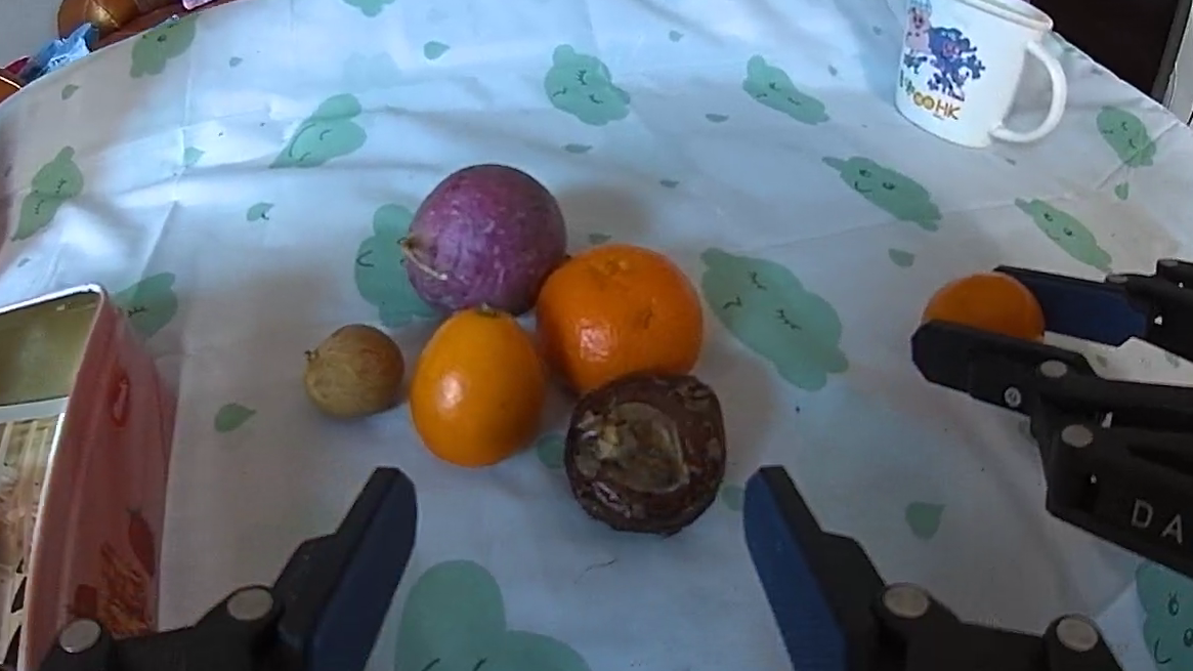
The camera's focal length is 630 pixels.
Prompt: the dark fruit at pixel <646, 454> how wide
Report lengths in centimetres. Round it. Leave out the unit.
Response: 4

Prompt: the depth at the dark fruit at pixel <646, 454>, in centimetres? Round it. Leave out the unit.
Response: 14

